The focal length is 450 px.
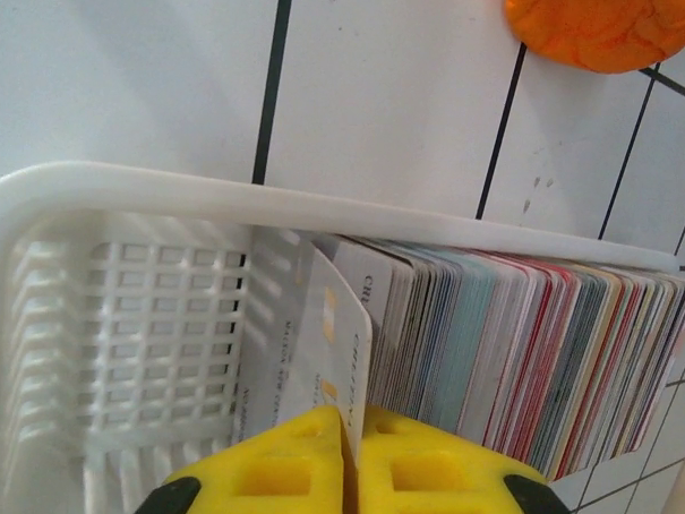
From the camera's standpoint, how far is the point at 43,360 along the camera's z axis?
11.7cm

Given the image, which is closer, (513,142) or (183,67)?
(183,67)

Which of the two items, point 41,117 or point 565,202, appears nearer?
point 41,117

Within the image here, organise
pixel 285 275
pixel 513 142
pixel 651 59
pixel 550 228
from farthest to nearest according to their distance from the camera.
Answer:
1. pixel 550 228
2. pixel 513 142
3. pixel 651 59
4. pixel 285 275

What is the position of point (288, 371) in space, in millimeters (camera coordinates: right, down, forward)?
(-14, 29, 113)

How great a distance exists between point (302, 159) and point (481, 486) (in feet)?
0.347

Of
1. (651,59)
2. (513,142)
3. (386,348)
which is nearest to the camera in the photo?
(386,348)

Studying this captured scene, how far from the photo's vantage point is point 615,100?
0.705 ft

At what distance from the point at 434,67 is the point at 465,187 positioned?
48 mm

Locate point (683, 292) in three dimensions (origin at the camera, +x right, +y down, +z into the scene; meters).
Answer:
(0.138, 0.014, 0.181)

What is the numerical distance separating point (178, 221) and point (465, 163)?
0.111 metres

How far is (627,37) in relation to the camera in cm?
14.5

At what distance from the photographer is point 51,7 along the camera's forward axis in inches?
3.87

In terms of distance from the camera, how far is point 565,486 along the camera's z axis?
320mm

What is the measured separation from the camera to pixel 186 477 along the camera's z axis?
0.064 m

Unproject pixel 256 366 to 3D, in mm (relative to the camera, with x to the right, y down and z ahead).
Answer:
(-26, 32, 132)

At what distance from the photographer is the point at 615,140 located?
22.5cm

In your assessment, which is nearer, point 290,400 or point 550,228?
point 290,400

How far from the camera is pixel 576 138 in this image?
208mm

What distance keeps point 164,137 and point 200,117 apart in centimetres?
1.1

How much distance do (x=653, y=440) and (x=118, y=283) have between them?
1.499 ft

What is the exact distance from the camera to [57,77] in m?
0.102

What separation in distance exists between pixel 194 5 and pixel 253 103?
2.8 centimetres
